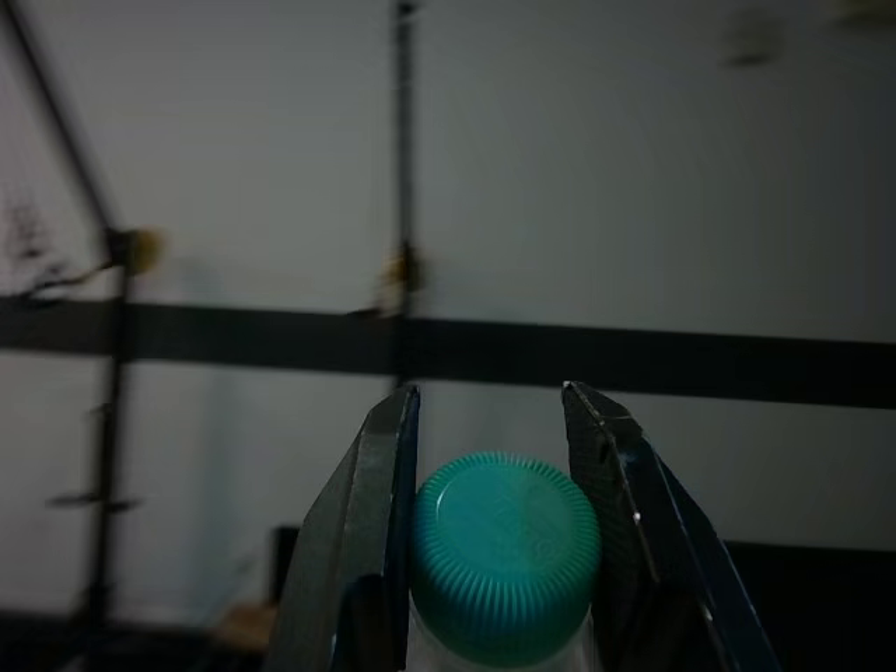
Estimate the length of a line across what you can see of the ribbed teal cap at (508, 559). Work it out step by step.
True span ~ 2.5 cm
Endpoints: (413, 559), (598, 559)
Span in pixels = 598 - 413 = 185 px
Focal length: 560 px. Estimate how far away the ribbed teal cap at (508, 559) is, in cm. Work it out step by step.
Depth = focal length * true span / span in pixels = 560 * 2.5 / 185 = 7.6 cm
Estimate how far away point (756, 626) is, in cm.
6.0
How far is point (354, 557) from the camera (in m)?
0.066
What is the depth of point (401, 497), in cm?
7.8
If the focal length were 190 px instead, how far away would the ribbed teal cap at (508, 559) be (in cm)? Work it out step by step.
Depth = focal length * true span / span in pixels = 190 * 2.5 / 185 = 2.6 cm
